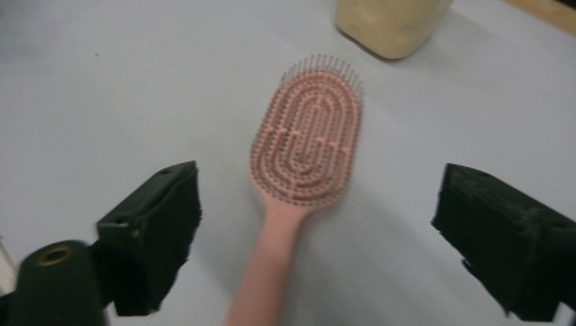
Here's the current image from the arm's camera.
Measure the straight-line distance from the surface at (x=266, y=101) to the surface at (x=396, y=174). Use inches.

I'd say 4.6 in.

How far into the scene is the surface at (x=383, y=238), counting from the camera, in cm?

The depth is 19.7 cm.

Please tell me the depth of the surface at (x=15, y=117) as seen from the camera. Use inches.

It's about 8.8 in away.

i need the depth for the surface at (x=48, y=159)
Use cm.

I'd estimate 20.8 cm.

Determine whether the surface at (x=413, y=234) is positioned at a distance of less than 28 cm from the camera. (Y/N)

Y

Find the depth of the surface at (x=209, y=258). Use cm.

Approximately 18.4 cm.

